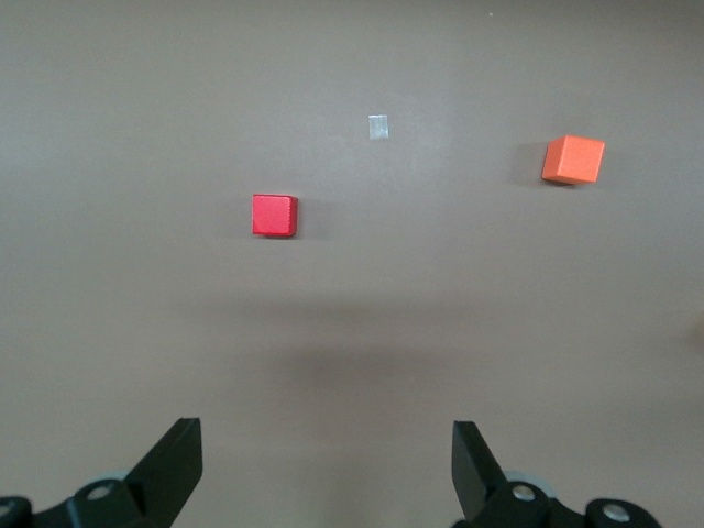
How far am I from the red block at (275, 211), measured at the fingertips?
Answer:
About 39.5cm
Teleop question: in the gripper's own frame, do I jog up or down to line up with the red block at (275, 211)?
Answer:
Up
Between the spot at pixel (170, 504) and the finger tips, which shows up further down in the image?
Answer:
The spot at pixel (170, 504)
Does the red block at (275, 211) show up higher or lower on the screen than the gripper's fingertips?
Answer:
Higher
